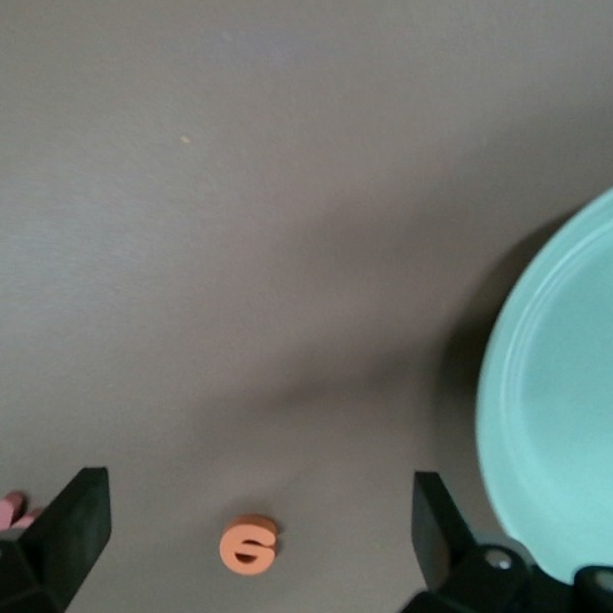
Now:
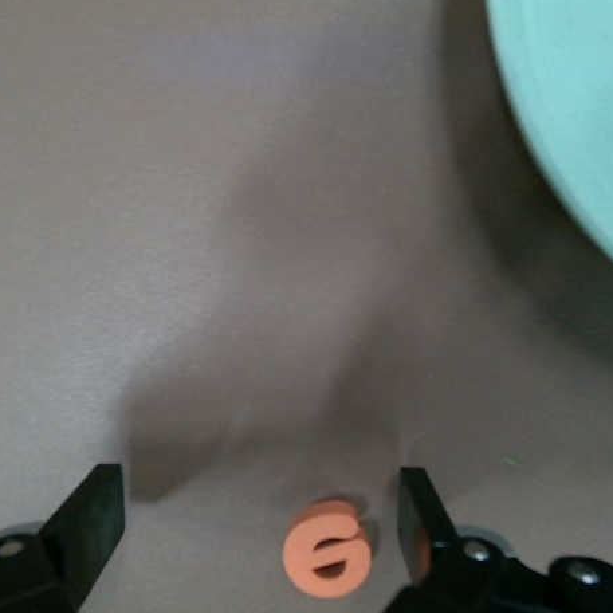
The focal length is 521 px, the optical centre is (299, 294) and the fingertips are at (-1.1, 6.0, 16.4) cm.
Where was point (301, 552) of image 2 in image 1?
[233, 542]
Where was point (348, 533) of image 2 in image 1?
[266, 541]
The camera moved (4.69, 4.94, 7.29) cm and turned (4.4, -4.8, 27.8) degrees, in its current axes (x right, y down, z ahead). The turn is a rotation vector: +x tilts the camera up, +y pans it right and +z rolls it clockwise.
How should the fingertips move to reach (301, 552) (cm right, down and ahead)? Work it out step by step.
In image 1: (233, 542)
Lens distortion: small
Without the rotation = (233, 542) rotated by (-4.4, 4.8, -27.8) degrees = (412, 584)
Parallax in x = 412 − 301 = 111 px
Pixels from centre = 412 − 299 = 113 px
Depth = (focal length × move right − pixels from centre × move ahead) ÷ parallax = (521 × 4.69 − 113 × 7.29) ÷ 111 = (2443.49 − 823.77) ÷ 111 = 1619.72 ÷ 111 = 14.6 cm
Right of the camera = (x − centre x) × depth ÷ focal length = (301 − 299) × 14.6 ÷ 521 = 0.1 cm
Down from the camera = (y − centre y) × depth ÷ focal length = (552 − 294) × 14.6 ÷ 521 = 7.2 cm
From the fingertips = (right, down, depth) − fingertips = (0.1, 7.2, 14.6) − (-1.1, 6.0, 16.4) = (1.2, 1.2, -1.8) cm
Would the fingertips close on that exact spot? maybe
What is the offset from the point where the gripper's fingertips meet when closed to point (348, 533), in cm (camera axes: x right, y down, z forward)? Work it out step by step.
In image 1: (266, 541)
Lens distortion: small
Without the rotation = (266, 541) rotated by (-4.4, 4.8, -27.8) degrees = (442, 568)
Parallax in x = 442 − 348 = 94 px
Pixels from centre = 442 − 299 = 143 px
Depth = (focal length × move right − pixels from centre × move ahead) ÷ parallax = (521 × 4.69 − 143 × 7.29) ÷ 94 = (2443.49 − 1042.47) ÷ 94 = 1401.02 ÷ 94 = 14.9 cm
Right of the camera = (x − centre x) × depth ÷ focal length = (348 − 299) × 14.9 ÷ 521 = 1.4 cm
Down from the camera = (y − centre y) × depth ÷ focal length = (533 − 294) × 14.9 ÷ 521 = 6.8 cm
From the fingertips = (right, down, depth) − fingertips = (1.4, 6.8, 14.9) − (-1.1, 6.0, 16.4) = (2.5, 0.8, -1.5) cm
Would the fingertips close on that exact spot? maybe
